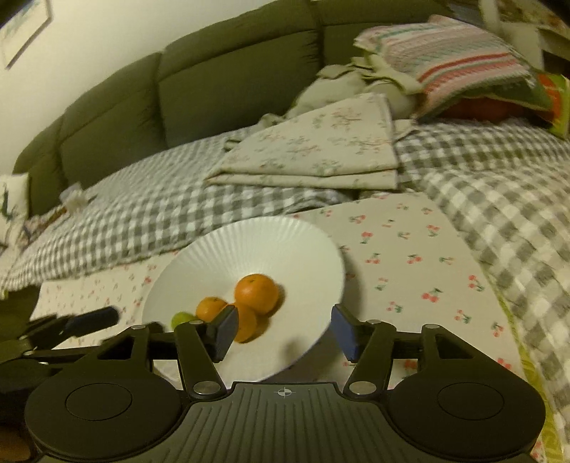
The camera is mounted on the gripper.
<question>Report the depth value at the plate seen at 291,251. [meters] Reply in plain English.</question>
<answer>Relative to the camera, the plate seen at 291,251 sits at a depth of 0.285 meters.</answer>
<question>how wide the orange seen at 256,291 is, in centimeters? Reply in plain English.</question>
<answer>Measured across, the orange seen at 256,291 comes to 4.1 centimeters.</answer>
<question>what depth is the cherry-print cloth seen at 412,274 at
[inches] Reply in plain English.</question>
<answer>The depth of the cherry-print cloth seen at 412,274 is 9.0 inches.</answer>
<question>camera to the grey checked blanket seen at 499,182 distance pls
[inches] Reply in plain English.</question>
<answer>The range from the camera to the grey checked blanket seen at 499,182 is 8.6 inches.</answer>
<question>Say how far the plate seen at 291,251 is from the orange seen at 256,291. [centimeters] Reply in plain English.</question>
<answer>The distance of the plate seen at 291,251 from the orange seen at 256,291 is about 6.5 centimeters.</answer>
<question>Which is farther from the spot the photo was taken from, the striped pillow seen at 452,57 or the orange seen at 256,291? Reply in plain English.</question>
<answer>Of the two, the striped pillow seen at 452,57 and the orange seen at 256,291, the farther is the striped pillow.</answer>
